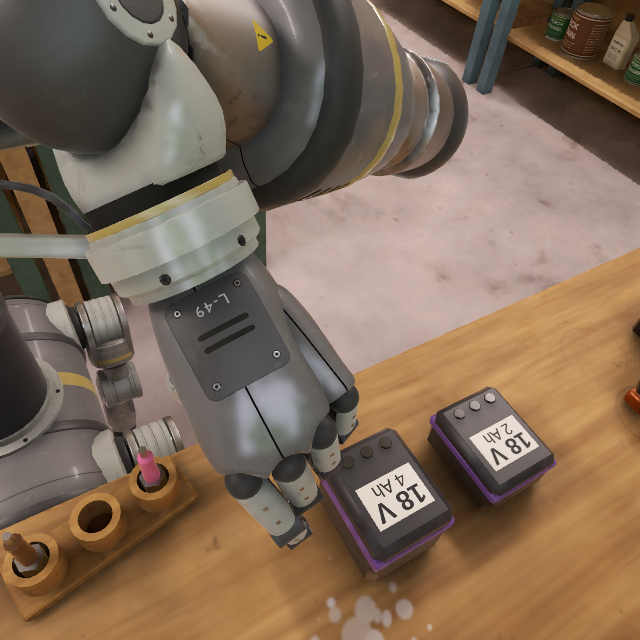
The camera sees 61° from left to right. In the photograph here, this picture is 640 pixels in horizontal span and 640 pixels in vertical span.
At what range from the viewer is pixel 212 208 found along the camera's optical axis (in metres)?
0.183

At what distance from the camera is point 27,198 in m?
1.325

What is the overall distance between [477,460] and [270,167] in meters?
0.330

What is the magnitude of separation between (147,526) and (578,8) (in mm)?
2867

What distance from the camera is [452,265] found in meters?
2.022

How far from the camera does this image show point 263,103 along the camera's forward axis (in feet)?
0.729

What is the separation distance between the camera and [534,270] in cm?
203.4

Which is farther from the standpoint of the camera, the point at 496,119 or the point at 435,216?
the point at 496,119

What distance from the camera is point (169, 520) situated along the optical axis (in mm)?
460

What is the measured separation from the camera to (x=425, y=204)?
2.251m

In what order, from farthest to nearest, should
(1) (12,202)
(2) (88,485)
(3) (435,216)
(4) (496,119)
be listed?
(4) (496,119) > (3) (435,216) > (1) (12,202) > (2) (88,485)

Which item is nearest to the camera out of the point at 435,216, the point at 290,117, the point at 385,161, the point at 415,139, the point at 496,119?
the point at 290,117

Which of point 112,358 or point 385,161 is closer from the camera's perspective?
point 385,161

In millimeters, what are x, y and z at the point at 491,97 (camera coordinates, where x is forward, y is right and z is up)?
(2893, 906, 1175)

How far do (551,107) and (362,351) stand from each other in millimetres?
1978

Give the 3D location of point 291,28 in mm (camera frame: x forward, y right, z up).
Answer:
(218, -11, 116)

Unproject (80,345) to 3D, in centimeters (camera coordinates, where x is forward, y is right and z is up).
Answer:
(106.8, -46.7, -5.0)

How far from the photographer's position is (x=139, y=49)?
0.166m

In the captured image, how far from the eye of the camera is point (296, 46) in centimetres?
21.8

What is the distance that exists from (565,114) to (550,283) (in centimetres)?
131.8

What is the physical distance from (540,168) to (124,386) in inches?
82.88

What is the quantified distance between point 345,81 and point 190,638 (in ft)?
1.300

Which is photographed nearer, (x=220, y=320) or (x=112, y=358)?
(x=220, y=320)
